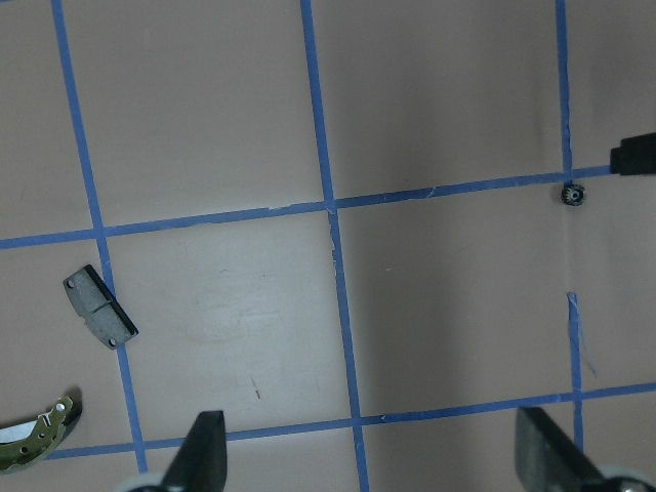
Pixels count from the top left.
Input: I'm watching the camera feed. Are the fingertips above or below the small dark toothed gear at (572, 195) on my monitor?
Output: Below
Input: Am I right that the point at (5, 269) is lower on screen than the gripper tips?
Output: No
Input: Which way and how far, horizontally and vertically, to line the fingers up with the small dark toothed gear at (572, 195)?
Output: Right 0.229 meters / up 0.074 meters
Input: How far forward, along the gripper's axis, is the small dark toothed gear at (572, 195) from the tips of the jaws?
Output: 0.332 meters
